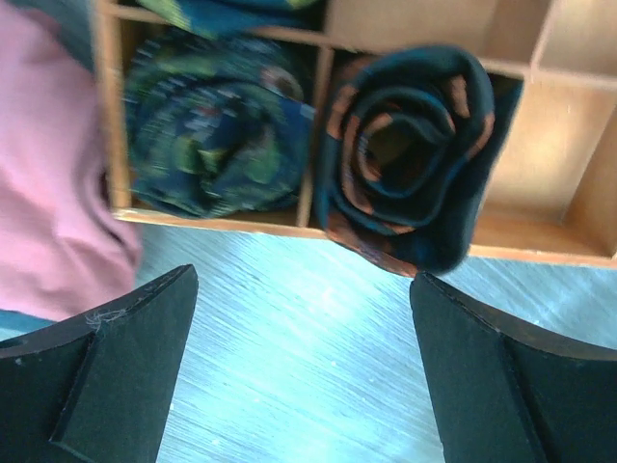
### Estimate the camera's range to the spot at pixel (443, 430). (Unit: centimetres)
11.4 centimeters

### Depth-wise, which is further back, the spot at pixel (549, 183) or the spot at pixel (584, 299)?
The spot at pixel (584, 299)

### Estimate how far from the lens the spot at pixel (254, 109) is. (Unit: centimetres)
13.2 centimeters

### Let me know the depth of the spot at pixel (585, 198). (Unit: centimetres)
21.6 centimeters

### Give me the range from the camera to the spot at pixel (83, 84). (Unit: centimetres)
15.0 centimeters

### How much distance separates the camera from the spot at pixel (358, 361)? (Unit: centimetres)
28.9 centimeters

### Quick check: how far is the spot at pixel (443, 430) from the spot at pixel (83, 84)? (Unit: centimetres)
18.1 centimeters

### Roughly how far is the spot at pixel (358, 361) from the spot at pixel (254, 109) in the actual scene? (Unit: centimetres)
21.9 centimeters

